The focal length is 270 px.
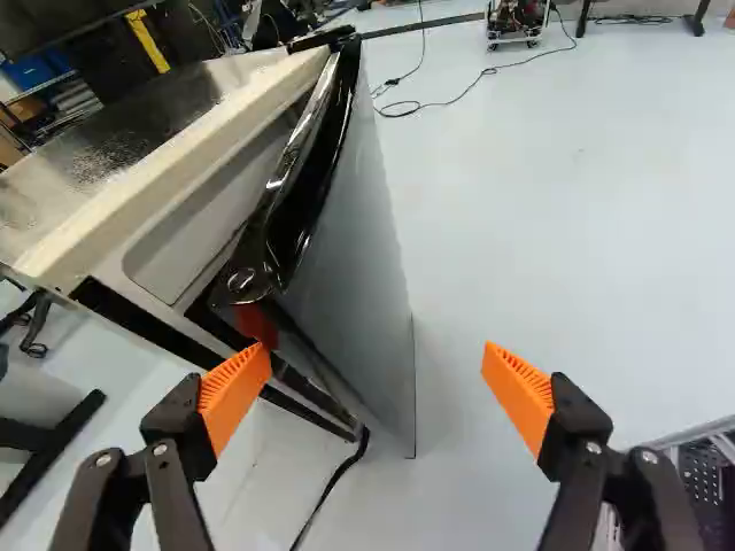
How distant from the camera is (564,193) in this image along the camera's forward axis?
124.2cm

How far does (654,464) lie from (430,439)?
76.0 cm

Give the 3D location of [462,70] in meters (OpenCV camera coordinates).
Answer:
(0.710, -1.853, 2.318)

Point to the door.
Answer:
(358,269)

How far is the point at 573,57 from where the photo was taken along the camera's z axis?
209.0 cm

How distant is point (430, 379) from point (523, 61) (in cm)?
274.0

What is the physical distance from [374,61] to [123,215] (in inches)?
141.20

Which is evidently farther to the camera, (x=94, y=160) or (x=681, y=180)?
(x=681, y=180)

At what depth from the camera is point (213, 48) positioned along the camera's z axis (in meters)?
3.457

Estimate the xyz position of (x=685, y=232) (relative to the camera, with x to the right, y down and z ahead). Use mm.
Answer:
(1162, -207, 1008)

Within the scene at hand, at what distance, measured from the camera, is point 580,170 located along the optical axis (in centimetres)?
131.6

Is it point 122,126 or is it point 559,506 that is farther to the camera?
point 122,126

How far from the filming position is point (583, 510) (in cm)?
8.3

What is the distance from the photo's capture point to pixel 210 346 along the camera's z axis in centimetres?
31.1

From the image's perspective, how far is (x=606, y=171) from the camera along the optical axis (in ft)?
4.185

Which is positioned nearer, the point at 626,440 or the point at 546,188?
the point at 626,440

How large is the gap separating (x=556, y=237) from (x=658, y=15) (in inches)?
126.76

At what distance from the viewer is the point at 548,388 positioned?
5.13 inches
